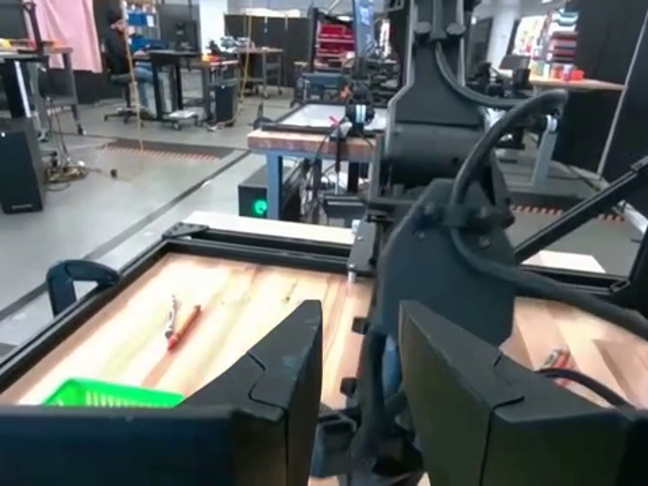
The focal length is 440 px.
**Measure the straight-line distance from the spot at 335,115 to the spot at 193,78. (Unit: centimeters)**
438.2 centimeters

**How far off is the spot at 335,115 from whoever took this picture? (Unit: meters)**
2.138 meters

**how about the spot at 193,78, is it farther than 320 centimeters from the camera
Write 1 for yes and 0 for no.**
1

